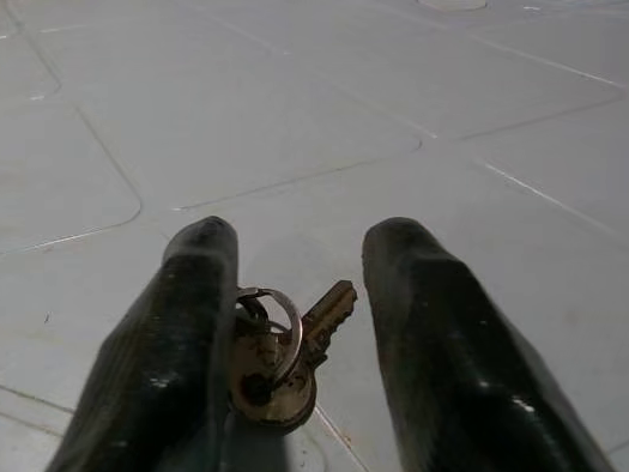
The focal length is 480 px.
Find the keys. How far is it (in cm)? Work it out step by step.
Pixel: (279, 348)
Edge pixels: (280, 431), (296, 307)
Size in pixels = √((296 - 280)² + (431 - 307)²) = 125 px
Real size ≈ 2.6 cm
Depth = focal length · real size / size in pixels = 480 · 2.6 / 125 = 10.0 cm
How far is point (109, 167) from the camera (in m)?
0.176
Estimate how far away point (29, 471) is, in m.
0.089
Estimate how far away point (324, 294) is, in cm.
12.2
